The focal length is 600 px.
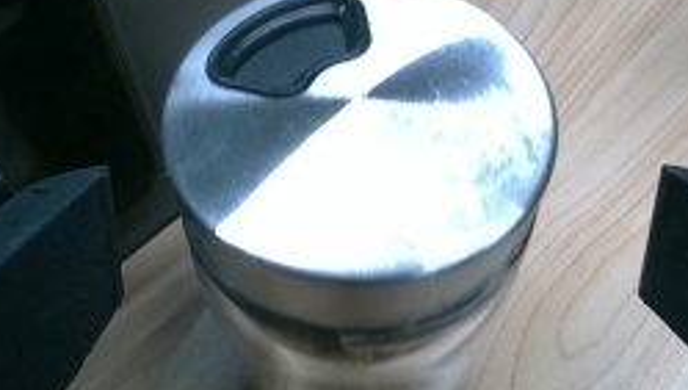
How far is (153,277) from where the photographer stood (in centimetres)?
18.5

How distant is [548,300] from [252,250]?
0.131 metres

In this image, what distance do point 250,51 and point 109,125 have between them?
5.8 centimetres

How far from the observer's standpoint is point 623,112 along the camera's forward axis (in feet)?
0.724

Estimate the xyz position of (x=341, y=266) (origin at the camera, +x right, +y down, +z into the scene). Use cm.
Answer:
(0.0, 0.8, 7.1)

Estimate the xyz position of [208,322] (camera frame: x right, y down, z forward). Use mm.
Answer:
(-40, 37, 177)

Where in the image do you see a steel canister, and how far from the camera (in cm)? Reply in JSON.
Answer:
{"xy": [357, 200], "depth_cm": 7.7}

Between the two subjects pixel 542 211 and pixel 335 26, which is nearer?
pixel 335 26

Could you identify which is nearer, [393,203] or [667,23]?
[393,203]

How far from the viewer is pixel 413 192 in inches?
3.04

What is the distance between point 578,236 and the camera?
7.56 inches

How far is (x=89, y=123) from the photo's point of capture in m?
0.134

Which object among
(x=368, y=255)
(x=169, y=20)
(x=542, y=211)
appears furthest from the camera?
(x=542, y=211)

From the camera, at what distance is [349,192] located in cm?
7.7

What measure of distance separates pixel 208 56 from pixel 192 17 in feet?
0.173

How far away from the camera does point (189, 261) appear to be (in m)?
0.188

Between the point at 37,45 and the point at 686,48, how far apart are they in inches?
9.23

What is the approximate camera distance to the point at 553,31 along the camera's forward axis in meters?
0.243
